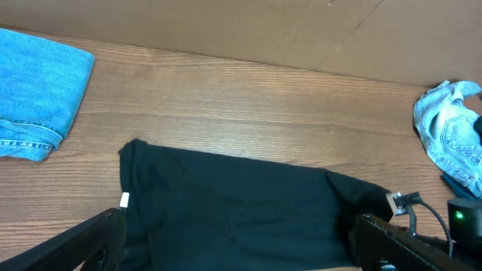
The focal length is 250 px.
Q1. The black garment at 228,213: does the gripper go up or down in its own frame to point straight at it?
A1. down

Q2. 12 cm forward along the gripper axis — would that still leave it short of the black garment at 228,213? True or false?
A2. true

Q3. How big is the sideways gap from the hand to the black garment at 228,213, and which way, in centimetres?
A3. left by 2.7 cm

